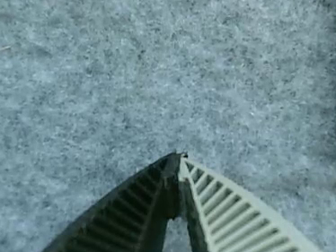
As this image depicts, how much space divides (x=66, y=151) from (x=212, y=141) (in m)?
0.05

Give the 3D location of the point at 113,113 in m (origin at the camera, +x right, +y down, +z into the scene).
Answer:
(-0.017, -0.004, 0.131)

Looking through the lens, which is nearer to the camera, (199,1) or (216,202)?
(216,202)

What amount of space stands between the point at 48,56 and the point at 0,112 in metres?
0.02

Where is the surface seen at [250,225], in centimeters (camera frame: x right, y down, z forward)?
(1.9, 2.3, 9.4)

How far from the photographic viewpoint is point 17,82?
130 millimetres

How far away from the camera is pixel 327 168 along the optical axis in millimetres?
132

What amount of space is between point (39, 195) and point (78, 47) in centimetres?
4.8

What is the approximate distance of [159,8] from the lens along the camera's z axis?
13.1 centimetres

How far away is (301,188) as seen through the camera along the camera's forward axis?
13.2 centimetres

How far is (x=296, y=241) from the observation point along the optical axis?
8.7 centimetres

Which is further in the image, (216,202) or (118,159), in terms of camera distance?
(118,159)

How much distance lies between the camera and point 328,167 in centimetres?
13.2

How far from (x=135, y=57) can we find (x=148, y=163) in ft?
0.11

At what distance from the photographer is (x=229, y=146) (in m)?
0.13

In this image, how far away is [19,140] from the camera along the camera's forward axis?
130mm

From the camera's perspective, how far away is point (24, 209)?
13.1 centimetres

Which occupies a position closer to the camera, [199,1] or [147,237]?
[147,237]

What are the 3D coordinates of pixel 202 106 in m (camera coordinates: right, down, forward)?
(0.011, -0.006, 0.131)

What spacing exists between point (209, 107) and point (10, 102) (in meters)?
0.06

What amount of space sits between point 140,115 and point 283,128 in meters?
0.05
